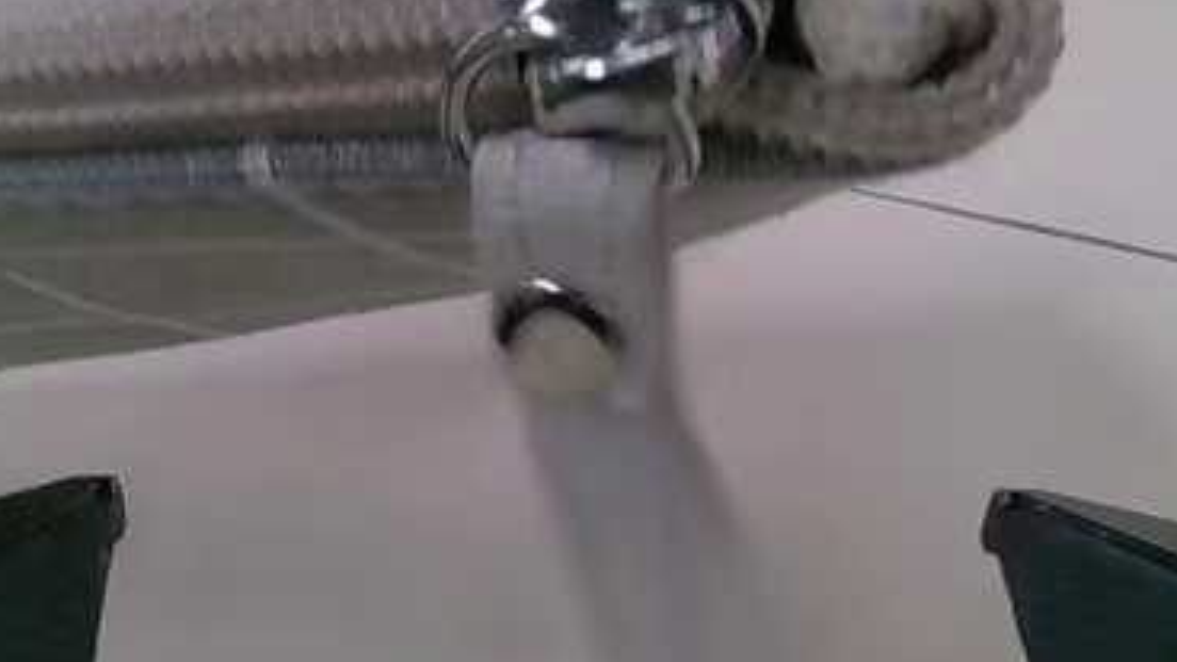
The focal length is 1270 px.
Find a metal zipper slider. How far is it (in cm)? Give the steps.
Location: (644, 43)
Opposite edges: (470, 42), (746, 76)
Size in pixels = sqrt((746 - 470)^2 + (76 - 42)^2) = 278 px
Real size ≈ 1.9 cm
Distance = focal length * real size / size in pixels = 1270 * 1.9 / 278 = 8.7 cm
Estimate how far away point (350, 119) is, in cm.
9.3
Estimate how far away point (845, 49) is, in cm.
8.7
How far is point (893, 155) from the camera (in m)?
0.091
